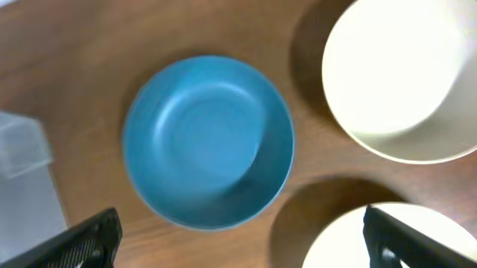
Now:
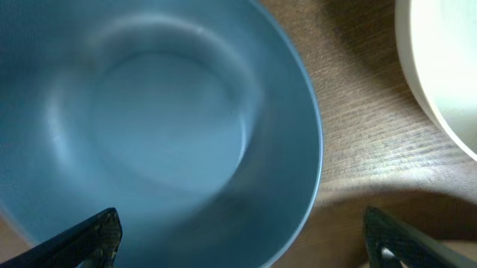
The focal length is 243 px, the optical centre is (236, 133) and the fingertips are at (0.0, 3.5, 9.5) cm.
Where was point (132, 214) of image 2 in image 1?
[191, 191]
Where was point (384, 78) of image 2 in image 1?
[316, 107]
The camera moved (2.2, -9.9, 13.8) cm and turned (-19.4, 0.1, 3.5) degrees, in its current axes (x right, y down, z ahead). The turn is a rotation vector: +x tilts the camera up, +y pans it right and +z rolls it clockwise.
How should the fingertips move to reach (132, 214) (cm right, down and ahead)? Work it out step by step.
Same point in image 1: (191, 191)
Lens distortion: small
With the camera's turn undone = (191, 191) rotated by (19.4, -0.1, -3.5) degrees = (193, 110)
Parallax in y = 110 − 214 = -104 px
Pixels from centre = 110 − 133 = -23 px
Depth = (focal length × move down − pixels from centre × move ahead) / parallax = (243 × (-9.9) − (-23) × 13.8) / (-104) = (-2405.7 − (-317.4)) / (-104) = -2088.3 / (-104) = 20.1 cm
Right of the camera = (x − centre x) × depth / focal length = (132 − 236) × 20.1 / 243 = -8.6 cm
Down from the camera = (y − centre y) × depth / focal length = (214 − 133) × 20.1 / 243 = 6.7 cm
From the fingertips = (right, down, depth) − fingertips = (-8.6, 6.7, 20.1) − (0.0, 3.5, 9.5) = (-8.6, 3.2, 10.6) cm
Would closing now pinch that exact spot? no
